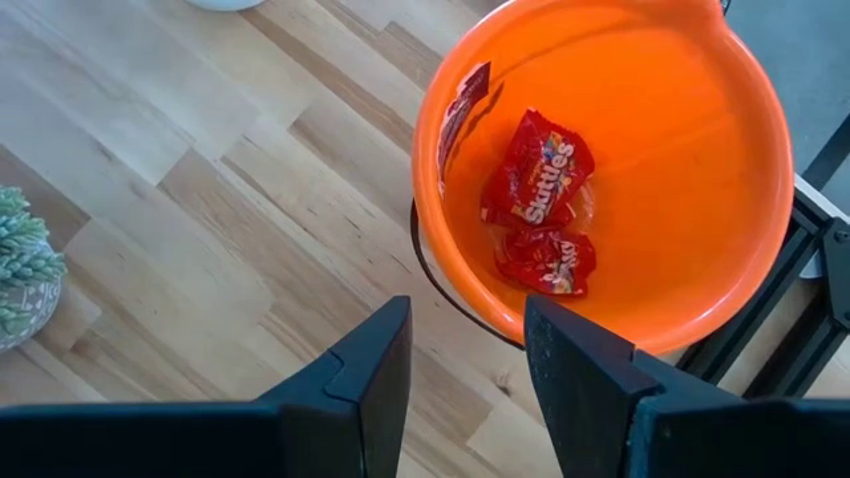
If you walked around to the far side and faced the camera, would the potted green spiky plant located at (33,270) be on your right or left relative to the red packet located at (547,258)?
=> Right
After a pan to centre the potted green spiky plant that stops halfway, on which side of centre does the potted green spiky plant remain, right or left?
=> Left
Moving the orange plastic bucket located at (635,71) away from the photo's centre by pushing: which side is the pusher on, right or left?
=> Left
